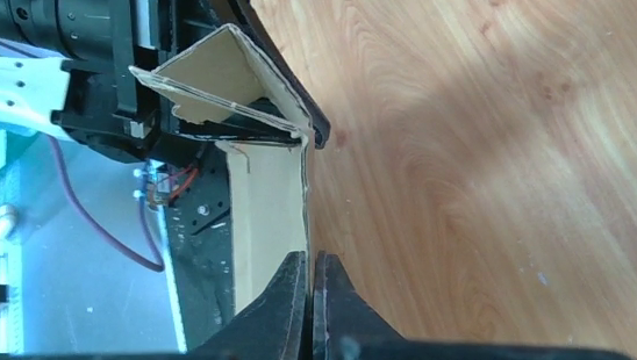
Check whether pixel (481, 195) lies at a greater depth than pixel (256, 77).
Yes.
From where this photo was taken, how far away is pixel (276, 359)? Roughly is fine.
Roughly 3 inches.
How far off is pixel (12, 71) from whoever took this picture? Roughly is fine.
Roughly 16 inches.
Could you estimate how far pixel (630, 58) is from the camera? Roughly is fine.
Roughly 12 inches.
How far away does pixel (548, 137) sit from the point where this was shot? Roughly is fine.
Roughly 13 inches.
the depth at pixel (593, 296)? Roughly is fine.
Roughly 11 inches.
